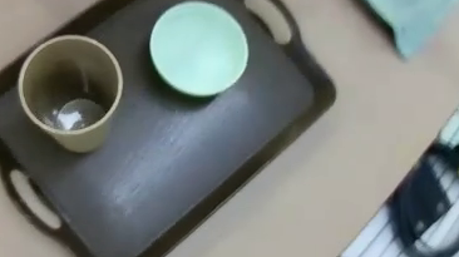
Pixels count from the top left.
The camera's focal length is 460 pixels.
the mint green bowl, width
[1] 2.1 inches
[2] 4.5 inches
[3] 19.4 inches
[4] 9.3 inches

[2]

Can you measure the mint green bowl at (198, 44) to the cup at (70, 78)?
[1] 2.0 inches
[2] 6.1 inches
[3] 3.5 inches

[2]

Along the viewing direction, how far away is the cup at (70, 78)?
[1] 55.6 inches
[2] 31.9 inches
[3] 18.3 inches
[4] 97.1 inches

[3]

